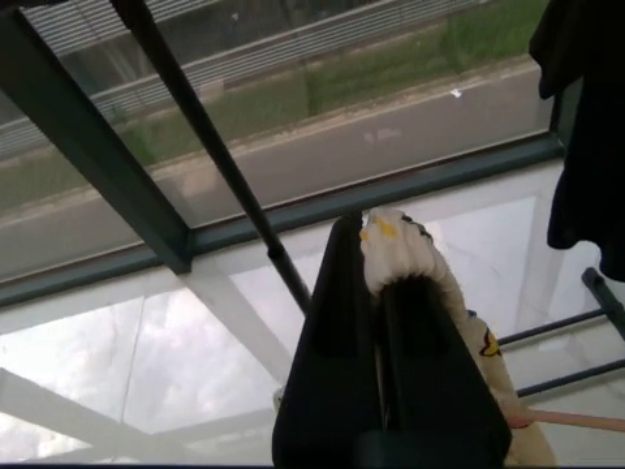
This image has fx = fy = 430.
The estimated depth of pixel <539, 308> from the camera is 114 cm.
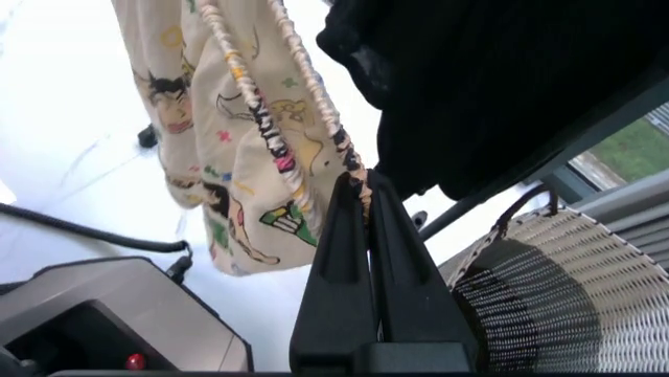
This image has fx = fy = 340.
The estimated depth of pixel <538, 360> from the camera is 76 cm.
